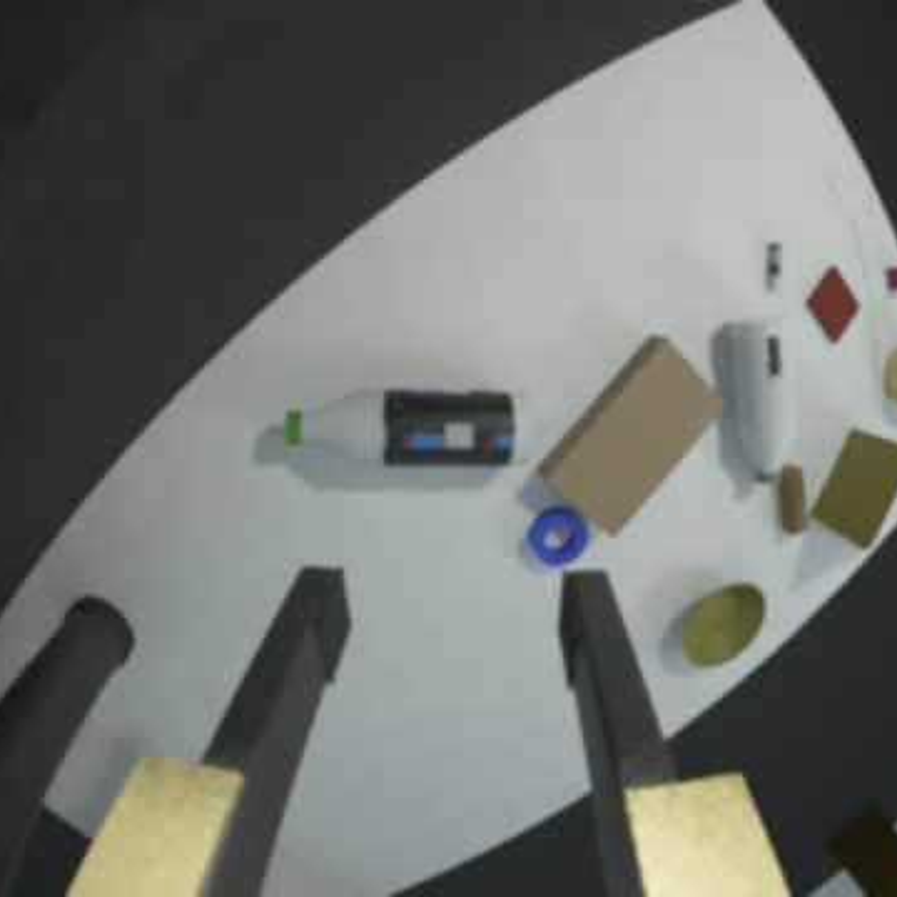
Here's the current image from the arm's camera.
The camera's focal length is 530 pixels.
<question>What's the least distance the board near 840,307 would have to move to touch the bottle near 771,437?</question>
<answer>roughly 69 millimetres</answer>
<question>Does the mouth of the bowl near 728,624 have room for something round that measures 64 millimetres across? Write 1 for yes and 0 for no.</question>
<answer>1</answer>
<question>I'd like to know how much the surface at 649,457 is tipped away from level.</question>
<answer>roughly 0 deg</answer>
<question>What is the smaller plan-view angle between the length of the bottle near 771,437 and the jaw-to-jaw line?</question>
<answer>roughly 79 deg</answer>
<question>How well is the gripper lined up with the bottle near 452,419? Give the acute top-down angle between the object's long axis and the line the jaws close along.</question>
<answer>roughly 3 deg</answer>
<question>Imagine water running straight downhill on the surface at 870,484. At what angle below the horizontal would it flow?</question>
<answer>roughly 90 deg</answer>
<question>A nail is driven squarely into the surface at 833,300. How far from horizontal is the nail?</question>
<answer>roughly 89 deg</answer>
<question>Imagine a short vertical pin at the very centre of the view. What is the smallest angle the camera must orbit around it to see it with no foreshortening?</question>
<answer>roughly 74 deg</answer>
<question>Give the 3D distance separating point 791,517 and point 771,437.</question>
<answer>roughly 140 millimetres</answer>
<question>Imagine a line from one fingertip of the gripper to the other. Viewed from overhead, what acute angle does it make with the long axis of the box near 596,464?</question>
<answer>roughly 49 deg</answer>
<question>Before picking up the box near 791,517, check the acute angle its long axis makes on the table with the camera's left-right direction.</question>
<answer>roughly 70 deg</answer>
